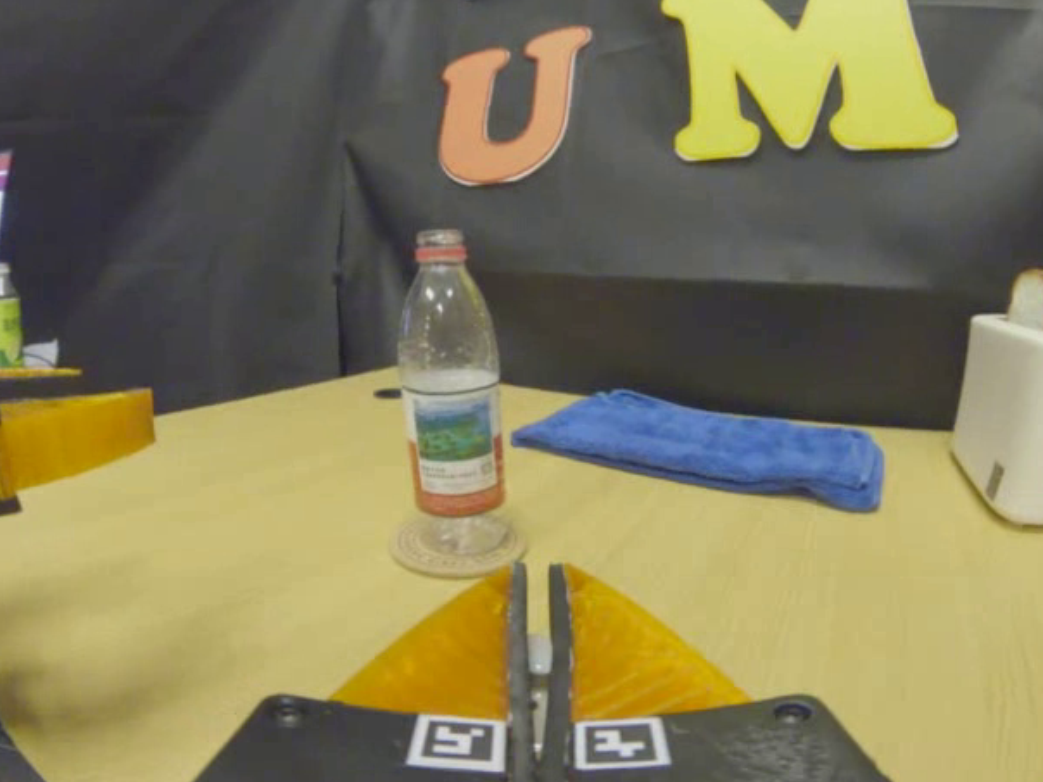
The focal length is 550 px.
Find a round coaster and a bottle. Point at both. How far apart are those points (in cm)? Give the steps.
Round coaster: at (422, 558), depth ~ 31.4 cm
Bottle: at (444, 351), depth ~ 31.4 cm
Difference in the image plane ~ 15.2 cm
Depth difference = 31.4 - 31.4 = 0.0 cm
Straight-line distance = sqrt(difference in the image plane**2 + depth difference**2) = sqrt(15.2**2 + 0.0**2) = 15.2 cm
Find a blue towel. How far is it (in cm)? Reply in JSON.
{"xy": [636, 432], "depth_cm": 53.1}
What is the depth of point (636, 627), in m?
0.104
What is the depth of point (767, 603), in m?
0.255
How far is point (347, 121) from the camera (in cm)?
101.7
